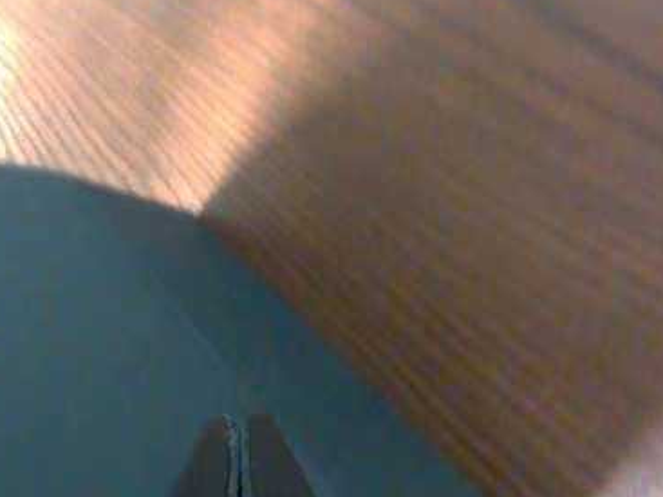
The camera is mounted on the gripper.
<question>Distance of the spot at pixel (578, 481) from the lens?
a) 0.113 m b) 0.323 m c) 0.192 m</question>
<answer>c</answer>
<question>Distance of the spot at pixel (606, 65) from the lens?
a) 0.143 m b) 0.294 m c) 0.420 m d) 0.205 m</question>
<answer>d</answer>
<question>Distance of the spot at pixel (564, 461) from the lens?
a) 0.194 m b) 0.368 m c) 0.696 m</question>
<answer>a</answer>
<question>Distance of the spot at pixel (364, 394) from the lens?
a) 0.123 m b) 0.760 m c) 0.225 m d) 0.414 m</question>
<answer>c</answer>
<question>Distance of the spot at pixel (649, 212) from the lens?
a) 0.064 m b) 0.335 m c) 0.193 m d) 0.111 m</question>
<answer>c</answer>
<question>Distance of the spot at pixel (492, 304) from the lens?
a) 0.422 m b) 0.213 m c) 0.837 m</question>
<answer>b</answer>
<question>Kindly provide the distance between the spot at pixel (364, 394) and the spot at pixel (578, 481).
a) 0.037 m b) 0.072 m</question>
<answer>b</answer>
<question>Can you measure the spot at pixel (492, 304) to the spot at pixel (606, 65)?
a) 0.085 m b) 0.144 m</question>
<answer>a</answer>
